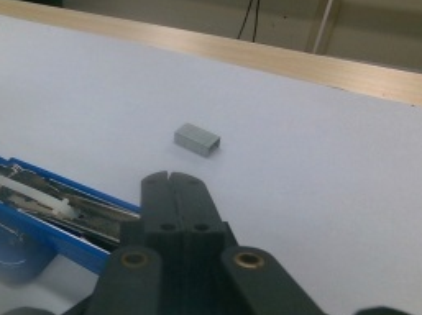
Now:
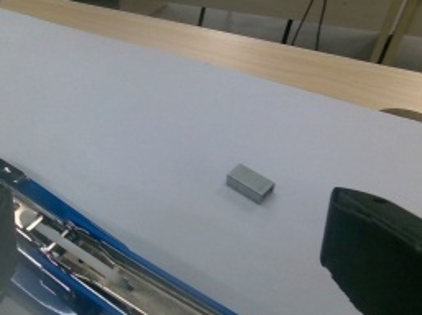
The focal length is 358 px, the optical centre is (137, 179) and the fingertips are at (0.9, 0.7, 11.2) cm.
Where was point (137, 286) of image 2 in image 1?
[90, 215]
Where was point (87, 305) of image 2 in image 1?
[38, 246]
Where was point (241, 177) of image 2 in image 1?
[188, 133]
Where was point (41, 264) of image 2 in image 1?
out of view
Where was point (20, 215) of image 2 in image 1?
out of view
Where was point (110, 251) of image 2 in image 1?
[61, 188]
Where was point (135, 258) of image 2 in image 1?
[88, 191]
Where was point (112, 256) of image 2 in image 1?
[63, 192]
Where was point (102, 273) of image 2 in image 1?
[52, 206]
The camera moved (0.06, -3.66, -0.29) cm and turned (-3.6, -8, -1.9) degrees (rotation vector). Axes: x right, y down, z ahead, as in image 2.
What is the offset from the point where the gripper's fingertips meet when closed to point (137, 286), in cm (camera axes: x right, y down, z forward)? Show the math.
Match in image 1: (90, 215)
Lens distortion: small
Without the rotation = (90, 215) rotated by (3.6, 8, 1.9) degrees = (140, 191)
Disparity in y = 191 - 286 = -95 px
Pixels from centre = 191 - 179 = 12 px
Depth = (focal length · move down - pixels from centre · move ahead) / disparity = (358 · (-3.66) - 12 · (-0.29)) / (-95) = (-1310.28 - (-3.48)) / (-95) = -1306.8 / (-95) = 13.8 cm
Right of the camera = (x - centre x) · depth / focal length = (137 - 137) · 13.8 / 358 = 0.0 cm
Down from the camera = (y - centre y) · depth / focal length = (286 - 179) · 13.8 / 358 = 4.1 cm
Offset = (right, down, depth) - fingertips = (0.0, 4.1, 13.8) - (0.9, 0.7, 11.2) = (-0.9, 3.4, 2.6) cm
If I closed now, would that point be between the fingertips? no
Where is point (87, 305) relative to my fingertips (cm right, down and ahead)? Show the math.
Match in image 1: (38, 246)
Lens distortion: small
Without the rotation = (38, 246) rotated by (3.6, 8, 1.9) degrees = (89, 219)
Disparity in y = 219 - 305 = -86 px
Pixels from centre = 219 - 179 = 40 px
Depth = (focal length · move down - pixels from centre · move ahead) / disparity = (358 · (-3.66) - 40 · (-0.29)) / (-86) = (-1310.28 - (-11.6)) / (-86) = -1298.68 / (-86) = 15.1 cm
Right of the camera = (x - centre x) · depth / focal length = (87 - 137) · 15.1 / 358 = -2.1 cm
Down from the camera = (y - centre y) · depth / focal length = (305 - 179) · 15.1 / 358 = 5.3 cm
Offset = (right, down, depth) - fingertips = (-2.1, 5.3, 15.1) - (0.9, 0.7, 11.2) = (-3.0, 4.6, 3.9) cm
If I closed now, would that point be between the fingertips? no
